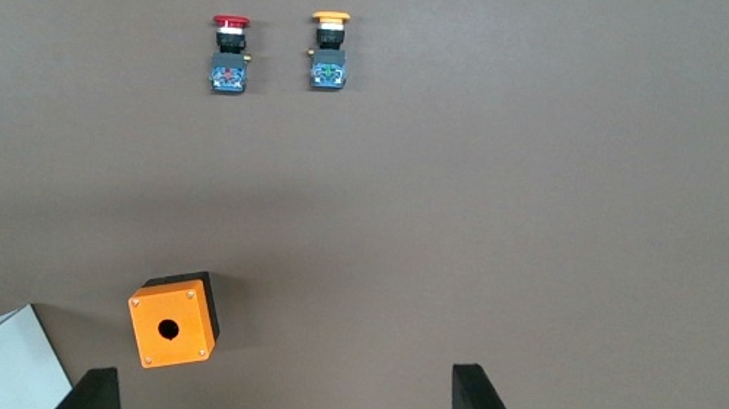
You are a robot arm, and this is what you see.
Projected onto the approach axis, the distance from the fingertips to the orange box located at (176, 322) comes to four hundred three millimetres.
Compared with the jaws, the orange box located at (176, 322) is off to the left.
